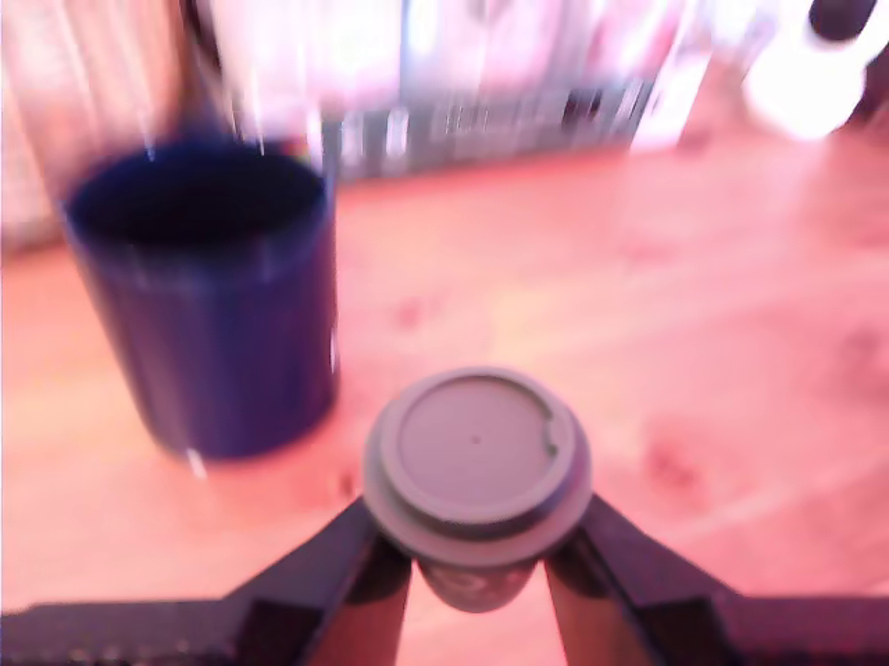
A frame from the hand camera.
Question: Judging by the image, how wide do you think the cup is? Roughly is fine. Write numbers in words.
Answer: Seventy-three millimetres

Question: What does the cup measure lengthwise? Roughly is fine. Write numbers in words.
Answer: One hundred sixteen millimetres

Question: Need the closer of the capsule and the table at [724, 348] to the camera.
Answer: The capsule

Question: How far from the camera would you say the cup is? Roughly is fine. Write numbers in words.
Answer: One hundred seventy-seven millimetres

